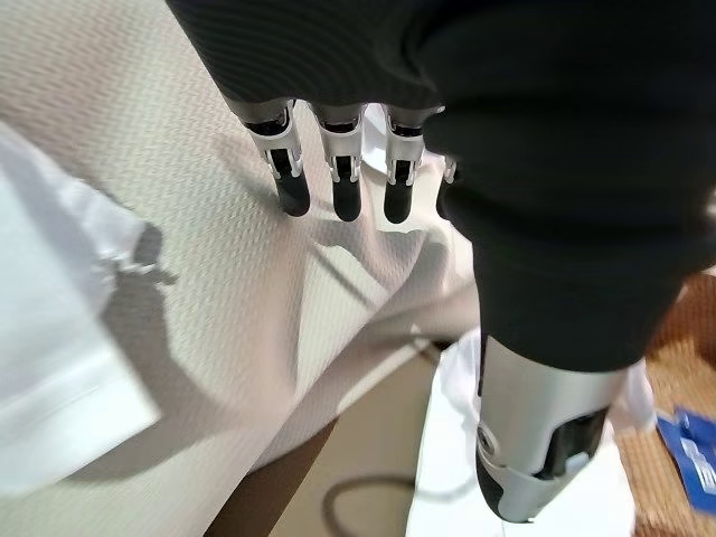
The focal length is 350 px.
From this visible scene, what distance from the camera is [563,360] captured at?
5.8 centimetres

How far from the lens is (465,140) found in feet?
0.17

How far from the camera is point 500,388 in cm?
6.9

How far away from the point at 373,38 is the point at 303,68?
1.9 centimetres

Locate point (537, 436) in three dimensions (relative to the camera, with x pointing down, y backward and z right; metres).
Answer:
(0.028, -0.068, 0.032)

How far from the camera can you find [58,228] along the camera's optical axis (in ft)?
0.28

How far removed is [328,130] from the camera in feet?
0.44

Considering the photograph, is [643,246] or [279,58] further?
[279,58]

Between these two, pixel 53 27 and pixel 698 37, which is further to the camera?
pixel 53 27

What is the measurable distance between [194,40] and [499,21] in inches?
2.26

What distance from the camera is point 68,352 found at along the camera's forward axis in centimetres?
8.6

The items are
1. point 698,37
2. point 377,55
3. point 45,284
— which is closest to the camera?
point 698,37

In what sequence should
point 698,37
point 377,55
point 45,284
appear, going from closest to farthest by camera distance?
1. point 698,37
2. point 377,55
3. point 45,284

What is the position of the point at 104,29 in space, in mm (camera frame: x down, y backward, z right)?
(-72, -94, -73)

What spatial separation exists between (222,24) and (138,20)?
0.07 metres

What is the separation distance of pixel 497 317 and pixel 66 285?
101 millimetres

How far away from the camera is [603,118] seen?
4.0cm

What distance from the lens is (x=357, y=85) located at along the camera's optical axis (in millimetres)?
68

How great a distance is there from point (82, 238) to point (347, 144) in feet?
0.32

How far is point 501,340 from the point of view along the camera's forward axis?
0.208ft

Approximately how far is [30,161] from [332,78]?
3.04 inches

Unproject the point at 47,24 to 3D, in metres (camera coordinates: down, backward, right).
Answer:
(-0.068, -0.085, -0.082)
